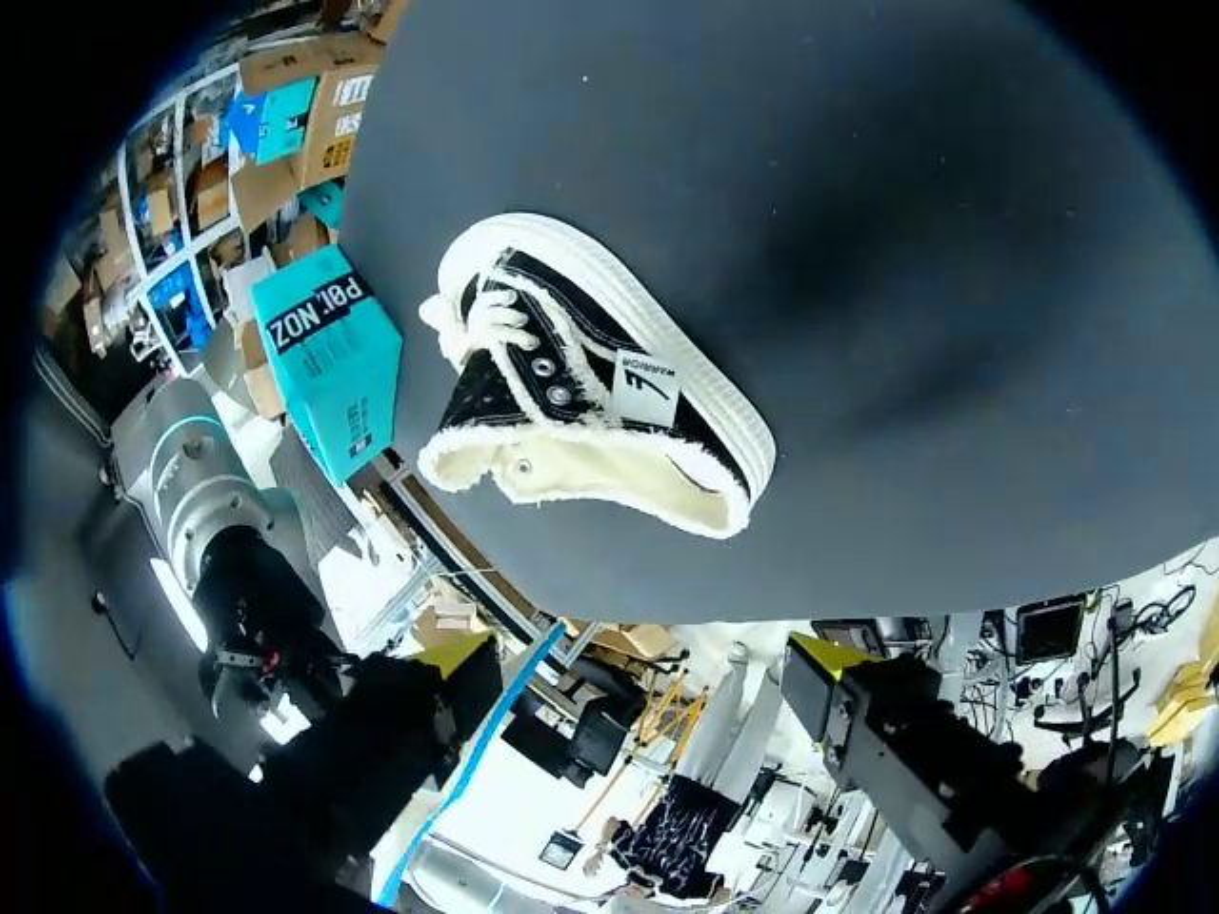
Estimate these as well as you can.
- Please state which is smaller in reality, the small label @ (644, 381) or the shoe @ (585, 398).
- the small label
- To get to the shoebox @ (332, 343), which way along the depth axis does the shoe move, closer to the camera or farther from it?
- farther
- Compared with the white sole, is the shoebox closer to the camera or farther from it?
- farther
